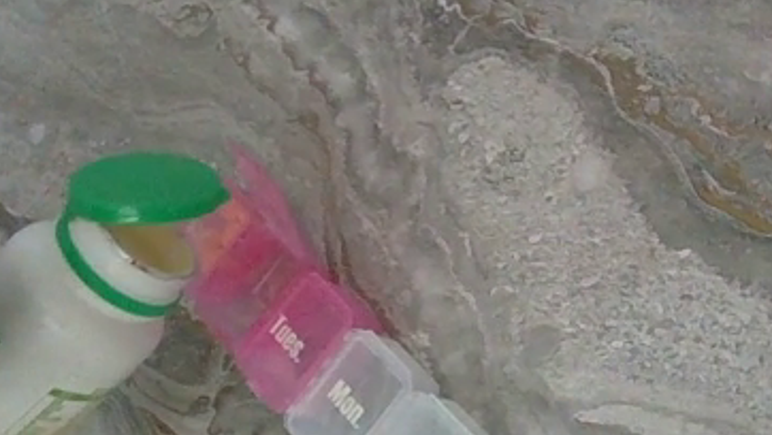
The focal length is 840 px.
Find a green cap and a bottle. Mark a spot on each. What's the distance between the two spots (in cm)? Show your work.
Green cap: at (141, 188), depth ≈ 22.3 cm
Bottle: at (67, 308), depth ≈ 21.7 cm
Difference in the image plane ≈ 3.6 cm
Depth difference = 22.3 − 21.7 = 0.6 cm
Total distance = √(difference in the image plane² + depth difference²) = √(3.6² + 0.6²) = 3.6 cm
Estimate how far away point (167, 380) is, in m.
0.31
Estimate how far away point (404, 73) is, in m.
0.30
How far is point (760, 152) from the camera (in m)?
0.24
